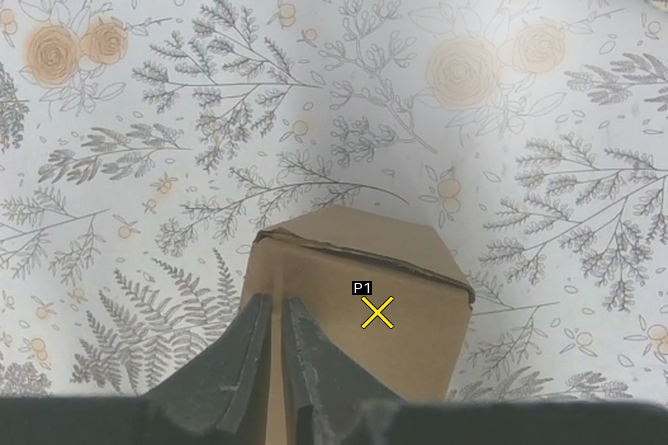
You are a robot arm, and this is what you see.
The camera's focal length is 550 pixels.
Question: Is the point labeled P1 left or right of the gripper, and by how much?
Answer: Maybe 28 mm right.

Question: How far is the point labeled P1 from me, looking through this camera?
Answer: 151 mm from the camera.

